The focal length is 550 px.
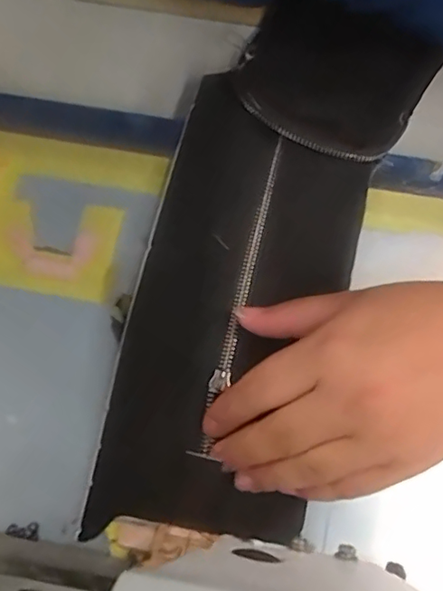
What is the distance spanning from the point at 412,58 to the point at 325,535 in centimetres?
28.5

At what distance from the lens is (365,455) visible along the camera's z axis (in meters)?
0.245

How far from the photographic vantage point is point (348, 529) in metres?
0.294

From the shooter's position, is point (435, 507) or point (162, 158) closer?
point (435, 507)

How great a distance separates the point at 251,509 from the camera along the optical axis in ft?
0.959

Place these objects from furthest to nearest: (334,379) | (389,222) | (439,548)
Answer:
1. (389,222)
2. (439,548)
3. (334,379)

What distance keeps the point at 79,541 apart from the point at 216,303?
0.483ft

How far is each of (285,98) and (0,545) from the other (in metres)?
0.297

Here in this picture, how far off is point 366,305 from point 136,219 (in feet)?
0.493

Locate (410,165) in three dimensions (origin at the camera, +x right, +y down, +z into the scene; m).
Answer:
(0.116, -0.080, 0.332)

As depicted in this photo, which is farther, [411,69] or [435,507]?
[411,69]

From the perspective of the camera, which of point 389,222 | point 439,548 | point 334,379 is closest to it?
point 334,379

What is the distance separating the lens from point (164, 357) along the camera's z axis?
309 millimetres

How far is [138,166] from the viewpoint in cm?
34.1

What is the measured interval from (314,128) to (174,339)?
150 millimetres

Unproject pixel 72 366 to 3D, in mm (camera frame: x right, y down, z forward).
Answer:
(-84, 40, 315)

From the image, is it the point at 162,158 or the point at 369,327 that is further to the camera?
the point at 162,158

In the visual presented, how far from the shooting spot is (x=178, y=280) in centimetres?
31.7

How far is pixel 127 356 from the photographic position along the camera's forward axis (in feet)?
0.999

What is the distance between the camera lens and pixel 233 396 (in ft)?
0.894

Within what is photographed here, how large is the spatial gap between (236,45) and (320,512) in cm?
30.3

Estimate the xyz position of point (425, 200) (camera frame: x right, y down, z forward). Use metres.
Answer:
(0.123, -0.057, 0.328)

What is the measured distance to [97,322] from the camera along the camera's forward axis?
320 millimetres
